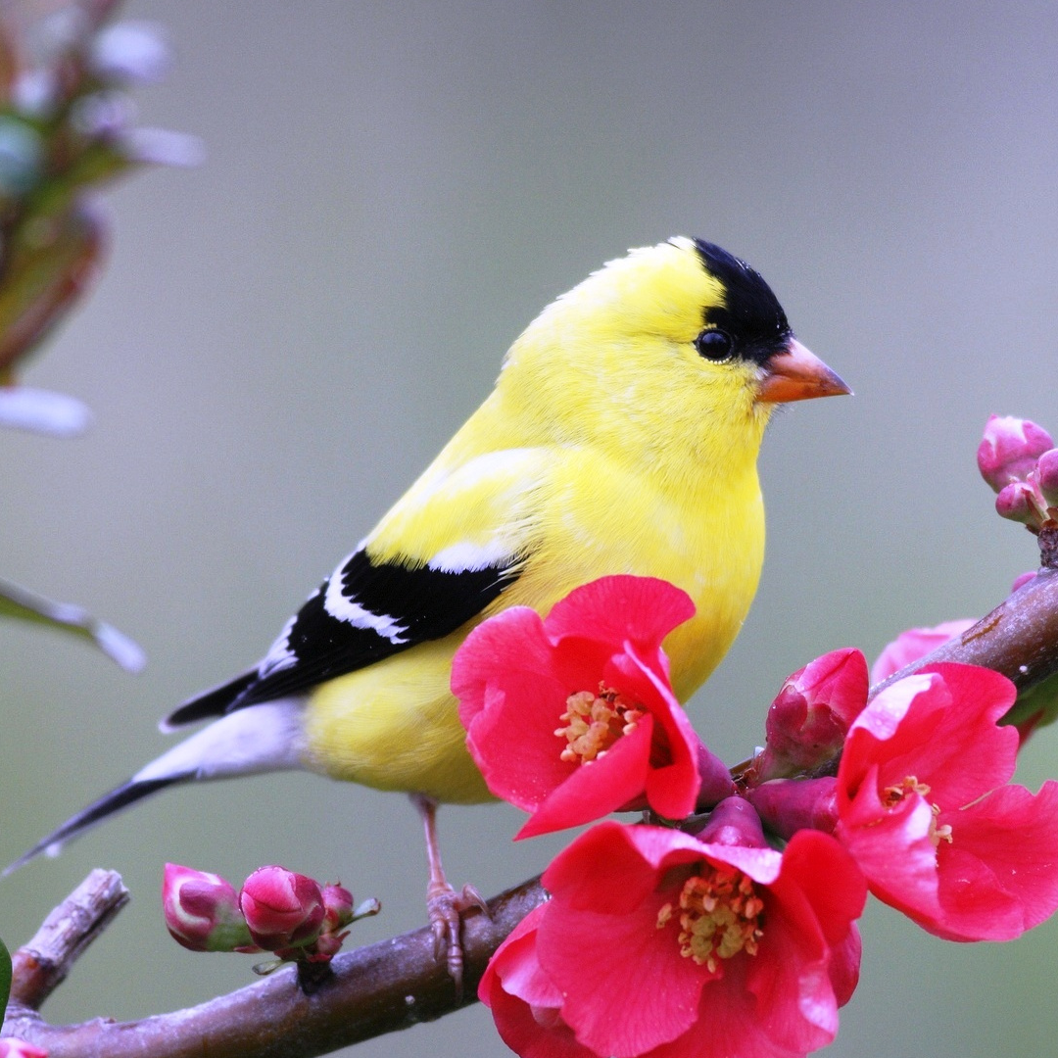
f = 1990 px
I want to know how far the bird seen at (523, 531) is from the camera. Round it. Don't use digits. Twenty-three centimetres
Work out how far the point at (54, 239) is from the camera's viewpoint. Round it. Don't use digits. Twelve centimetres
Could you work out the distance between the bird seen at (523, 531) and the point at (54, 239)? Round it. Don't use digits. Eleven centimetres
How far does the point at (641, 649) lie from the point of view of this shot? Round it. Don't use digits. Fifteen centimetres
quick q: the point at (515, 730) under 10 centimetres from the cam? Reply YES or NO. NO
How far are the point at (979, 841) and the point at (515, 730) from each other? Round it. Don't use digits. Four centimetres
